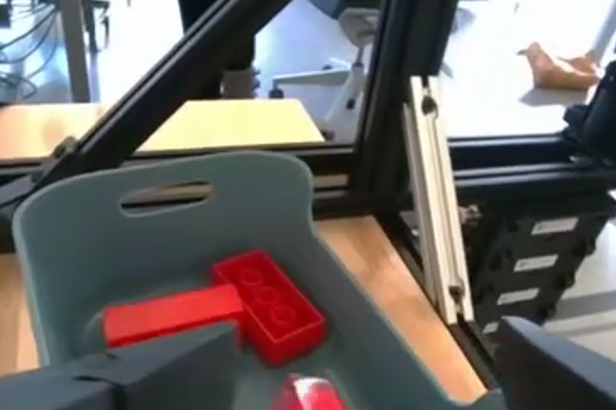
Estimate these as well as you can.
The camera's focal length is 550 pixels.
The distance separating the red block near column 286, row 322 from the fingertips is 172 millimetres.
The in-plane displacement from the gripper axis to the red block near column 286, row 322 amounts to 26 millimetres left and 75 millimetres down.
